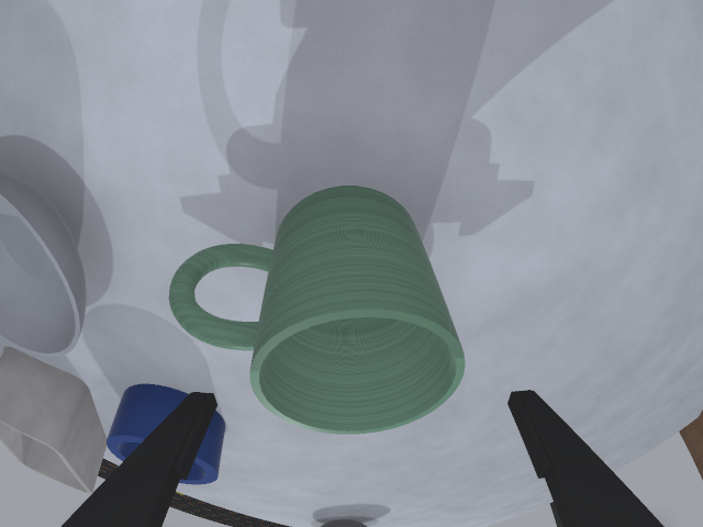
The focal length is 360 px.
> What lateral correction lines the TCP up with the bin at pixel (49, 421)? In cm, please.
left: 24.7 cm
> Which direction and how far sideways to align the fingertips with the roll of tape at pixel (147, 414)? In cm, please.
left: 15.5 cm
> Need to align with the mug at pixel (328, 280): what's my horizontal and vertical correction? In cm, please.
left: 1.0 cm, then up: 3.4 cm
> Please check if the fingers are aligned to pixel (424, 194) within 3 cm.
no
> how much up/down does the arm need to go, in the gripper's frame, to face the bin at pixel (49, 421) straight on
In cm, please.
down: 11.3 cm
